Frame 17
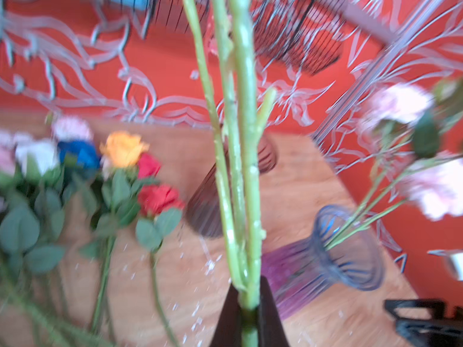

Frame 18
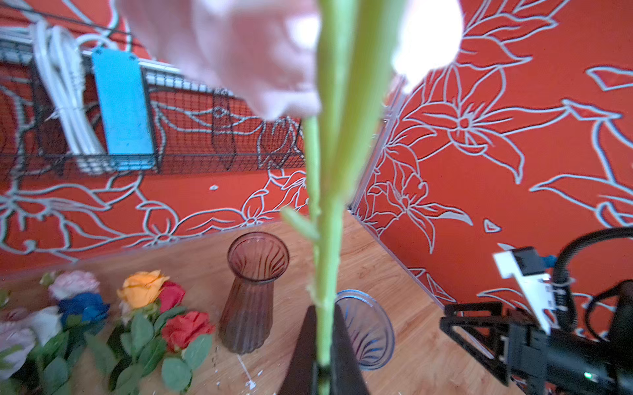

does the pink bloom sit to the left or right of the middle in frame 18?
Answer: left
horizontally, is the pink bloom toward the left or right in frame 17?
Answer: right
